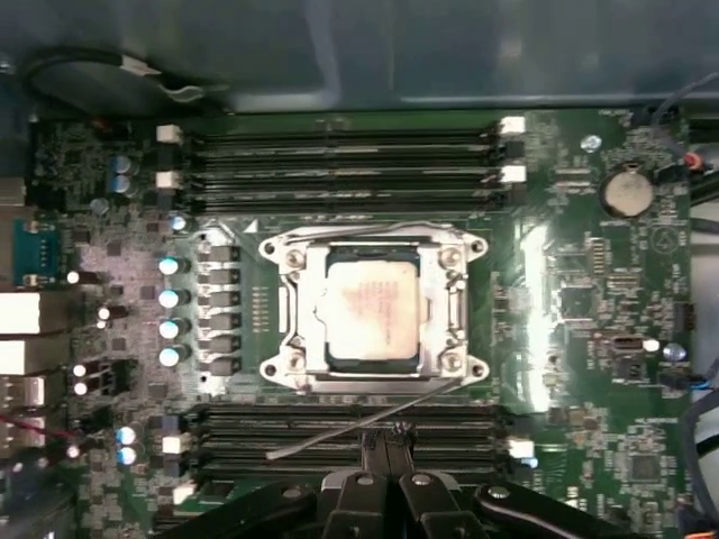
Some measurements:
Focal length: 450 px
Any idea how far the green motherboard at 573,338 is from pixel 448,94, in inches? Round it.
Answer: About 5 in, straight-line.
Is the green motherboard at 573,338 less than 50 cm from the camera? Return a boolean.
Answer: true
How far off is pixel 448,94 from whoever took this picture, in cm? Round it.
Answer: Roughly 19 cm.
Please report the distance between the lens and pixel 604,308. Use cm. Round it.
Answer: Roughly 20 cm from the viewpoint.
